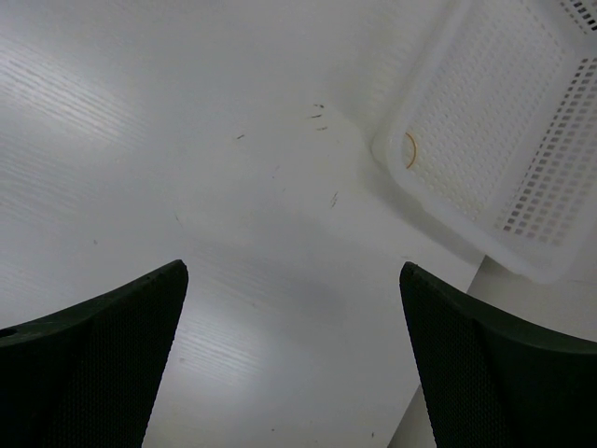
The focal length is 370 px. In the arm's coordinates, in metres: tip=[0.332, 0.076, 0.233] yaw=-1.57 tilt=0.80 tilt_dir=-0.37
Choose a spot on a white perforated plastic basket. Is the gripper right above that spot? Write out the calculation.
White perforated plastic basket: pixel (496, 102)
Spot straight below the gripper: (223, 211)
Gap right in the picture ≈ 0.329 m
Gap up in the picture ≈ 0.121 m
Picture right, in the arm's axes = (cos(yaw), sin(yaw)) = (cos(-1.57), sin(-1.57)) = (0.001, -1.000)
Picture up, in the arm's axes = (-sin(yaw), cos(yaw)) = (1.000, 0.001)
Move = gap right * picture right + gap up * picture up = 0.329 * (0.001, -1.000) + 0.121 * (1.000, 0.001) = (0.121, -0.329) m
Goal = tip + move = (0.332, 0.076) + (0.121, -0.329) = (0.453, -0.253) m
Length of the move = sqrt(0.121^2 + (-0.329)^2) = 0.351 m
Lined up (within 0.02 m)? 0.351 >= 0.02, so no
